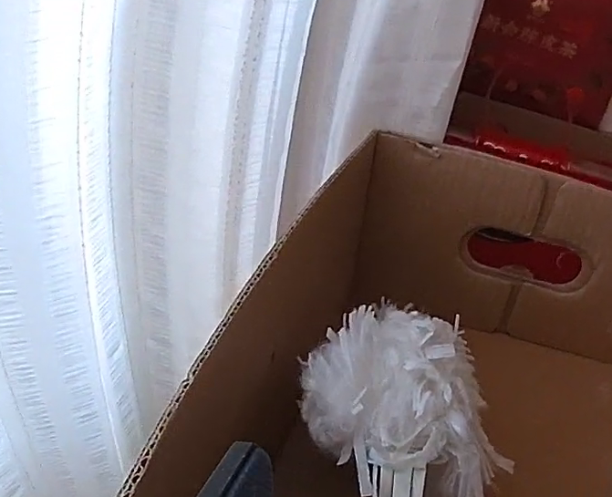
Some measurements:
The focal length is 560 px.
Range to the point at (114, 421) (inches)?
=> roughly 13.8 in
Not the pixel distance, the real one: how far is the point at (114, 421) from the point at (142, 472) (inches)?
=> roughly 8.9 in
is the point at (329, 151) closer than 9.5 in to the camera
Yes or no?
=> no
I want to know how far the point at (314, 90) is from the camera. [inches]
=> roughly 15.0 in
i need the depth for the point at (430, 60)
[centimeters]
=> roughly 32.3 cm
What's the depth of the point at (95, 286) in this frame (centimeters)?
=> roughly 29.8 cm
